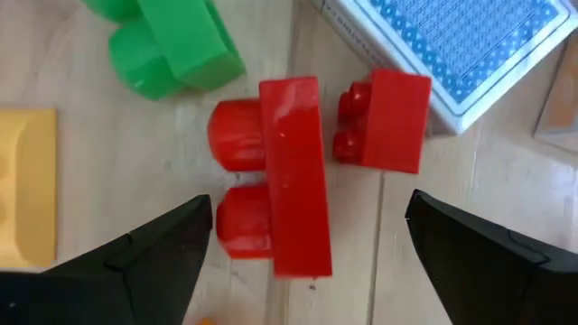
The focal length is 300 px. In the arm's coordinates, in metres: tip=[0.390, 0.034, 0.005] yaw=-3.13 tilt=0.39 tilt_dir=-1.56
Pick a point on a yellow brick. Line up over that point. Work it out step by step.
Yellow brick: pixel (25, 184)
Where the gripper would land: (315, 209)
Error right in the picture ~ -0.103 m
Error up in the picture ~ 0.009 m
Picture right, in the arm's axes = (cos(yaw), sin(yaw)) = (cos(-3.13), sin(-3.13)) = (-1.000, -0.012)
Picture up, in the arm's axes = (-sin(yaw), cos(yaw)) = (0.012, -1.000)
Move = error right * picture right + error up * picture up = -0.103 * (-1.000, -0.012) + 0.009 * (0.012, -1.000) = (0.103, -0.008) m
Target = tip + move = (0.390, 0.034) + (0.103, -0.008) = (0.493, 0.026) m
Length of the move = sqrt(0.103**2 + (-0.008)**2) = 0.103 m
Lined up before moving (within 0.02 m)? 0.103 >= 0.02, so no
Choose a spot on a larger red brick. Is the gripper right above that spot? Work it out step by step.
Larger red brick: pixel (275, 188)
Where the gripper would land: (315, 209)
Error right in the picture ~ -0.014 m
Error up in the picture ~ 0.009 m
Picture right, in the arm's axes = (cos(yaw), sin(yaw)) = (cos(-3.13), sin(-3.13)) = (-1.000, -0.012)
Picture up, in the arm's axes = (-sin(yaw), cos(yaw)) = (0.012, -1.000)
Move = error right * picture right + error up * picture up = -0.014 * (-1.000, -0.012) + 0.009 * (0.012, -1.000) = (0.014, -0.009) m
Target = tip + move = (0.390, 0.034) + (0.014, -0.009) = (0.404, 0.025) m
Length of the move = sqrt(0.014**2 + (-0.009)**2) = 0.017 m
Lined up (within 0.02 m)? 0.017 < 0.02, so yes
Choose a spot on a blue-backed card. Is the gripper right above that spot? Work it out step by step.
Blue-backed card: pixel (461, 50)
Where the gripper would land: (315, 209)
Error right in the picture ~ 0.053 m
Error up in the picture ~ 0.057 m
Picture right, in the arm's axes = (cos(yaw), sin(yaw)) = (cos(-3.13), sin(-3.13)) = (-1.000, -0.012)
Picture up, in the arm's axes = (-sin(yaw), cos(yaw)) = (0.012, -1.000)
Move = error right * picture right + error up * picture up = 0.053 * (-1.000, -0.012) + 0.057 * (0.012, -1.000) = (-0.052, -0.058) m
Target = tip + move = (0.390, 0.034) + (-0.052, -0.058) = (0.338, -0.024) m
Length of the move = sqrt((-0.052)**2 + (-0.058)**2) = 0.078 m
Lined up (within 0.02 m)? 0.078 >= 0.02, so no
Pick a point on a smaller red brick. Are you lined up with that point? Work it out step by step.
Smaller red brick: pixel (384, 121)
Where the gripper would land: (315, 209)
Error right in the picture ~ 0.020 m
Error up in the picture ~ 0.030 m
Picture right, in the arm's axes = (cos(yaw), sin(yaw)) = (cos(-3.13), sin(-3.13)) = (-1.000, -0.012)
Picture up, in the arm's axes = (-sin(yaw), cos(yaw)) = (0.012, -1.000)
Move = error right * picture right + error up * picture up = 0.020 * (-1.000, -0.012) + 0.030 * (0.012, -1.000) = (-0.020, -0.030) m
Target = tip + move = (0.390, 0.034) + (-0.020, -0.030) = (0.370, 0.004) m
Length of the move = sqrt((-0.020)**2 + (-0.030)**2) = 0.036 m
Lined up (within 0.02 m)? 0.036 >= 0.02, so no
